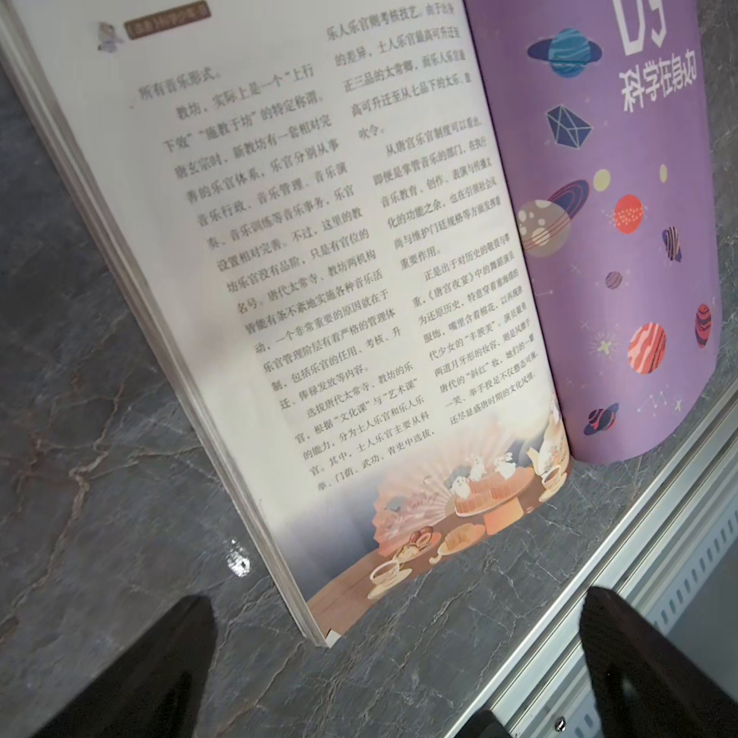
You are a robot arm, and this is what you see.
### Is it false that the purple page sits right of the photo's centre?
no

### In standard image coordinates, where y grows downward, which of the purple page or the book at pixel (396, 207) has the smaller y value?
the purple page

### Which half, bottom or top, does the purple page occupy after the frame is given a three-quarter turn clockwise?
top

